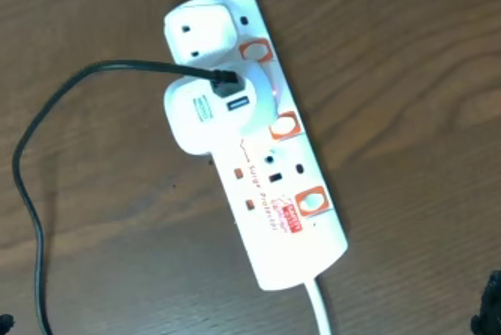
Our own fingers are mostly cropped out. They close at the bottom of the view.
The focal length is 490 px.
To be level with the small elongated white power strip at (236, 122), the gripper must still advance 8.1 inches.
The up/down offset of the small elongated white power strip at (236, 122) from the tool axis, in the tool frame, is 1.4 inches down.
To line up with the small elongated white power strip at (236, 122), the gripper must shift right.
